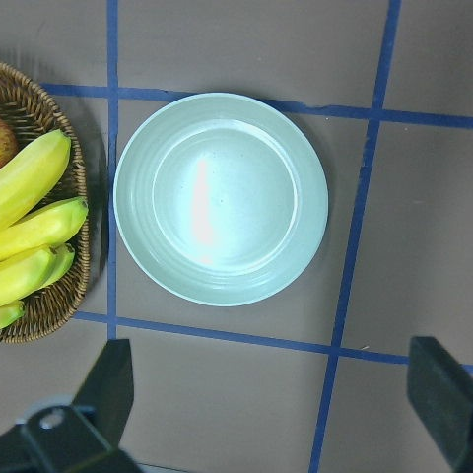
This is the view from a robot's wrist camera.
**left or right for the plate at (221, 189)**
Left

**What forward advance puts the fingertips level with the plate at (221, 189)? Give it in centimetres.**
28.2 centimetres

